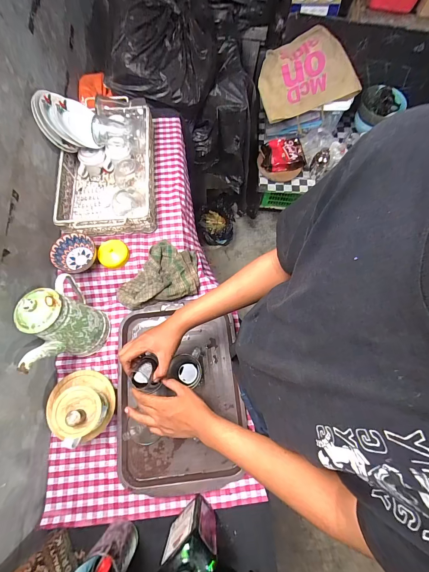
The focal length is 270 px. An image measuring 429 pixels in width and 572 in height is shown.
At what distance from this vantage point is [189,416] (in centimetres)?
47.6

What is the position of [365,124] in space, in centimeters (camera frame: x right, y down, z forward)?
(72.7, -78.1, 128.5)

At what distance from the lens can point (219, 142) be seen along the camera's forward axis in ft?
3.531

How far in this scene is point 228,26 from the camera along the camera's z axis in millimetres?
1151

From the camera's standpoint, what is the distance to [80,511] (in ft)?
1.951

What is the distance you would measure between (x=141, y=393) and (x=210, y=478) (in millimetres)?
287

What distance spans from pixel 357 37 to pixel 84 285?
5.013 ft

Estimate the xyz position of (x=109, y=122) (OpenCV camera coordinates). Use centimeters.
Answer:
(-30.3, -47.4, 76.9)

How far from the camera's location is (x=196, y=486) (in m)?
0.602

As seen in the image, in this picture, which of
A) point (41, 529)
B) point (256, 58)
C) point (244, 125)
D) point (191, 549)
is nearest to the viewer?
point (191, 549)

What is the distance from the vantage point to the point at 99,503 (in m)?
0.603

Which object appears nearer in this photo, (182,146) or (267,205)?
(182,146)

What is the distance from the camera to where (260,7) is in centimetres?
117.6

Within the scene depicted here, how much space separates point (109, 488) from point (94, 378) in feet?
0.815

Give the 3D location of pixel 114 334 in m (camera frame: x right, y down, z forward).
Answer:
(-0.271, 0.131, 0.721)

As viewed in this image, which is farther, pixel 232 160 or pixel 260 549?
pixel 232 160

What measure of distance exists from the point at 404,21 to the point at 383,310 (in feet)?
5.555

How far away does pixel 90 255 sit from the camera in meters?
0.751

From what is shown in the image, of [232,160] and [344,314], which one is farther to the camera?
[232,160]

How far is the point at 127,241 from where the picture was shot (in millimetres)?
778

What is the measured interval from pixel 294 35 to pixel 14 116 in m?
1.169

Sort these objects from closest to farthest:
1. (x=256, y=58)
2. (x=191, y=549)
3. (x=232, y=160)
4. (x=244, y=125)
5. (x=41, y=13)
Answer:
(x=191, y=549)
(x=41, y=13)
(x=244, y=125)
(x=232, y=160)
(x=256, y=58)

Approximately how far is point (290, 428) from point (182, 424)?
0.710 feet
